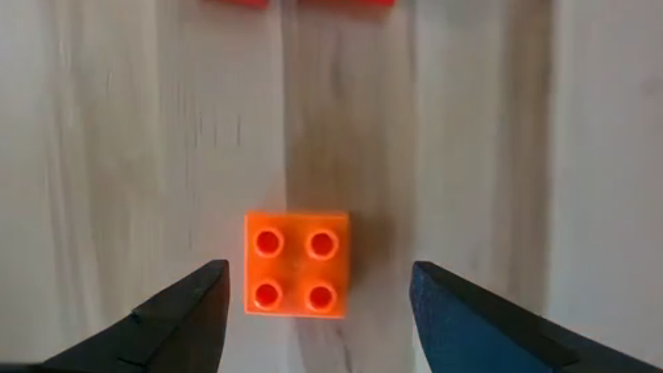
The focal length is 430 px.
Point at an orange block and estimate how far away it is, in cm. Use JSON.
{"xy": [297, 262], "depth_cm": 12.9}
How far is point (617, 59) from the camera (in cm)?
13.3
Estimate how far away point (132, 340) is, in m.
0.064
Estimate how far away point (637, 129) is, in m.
0.135
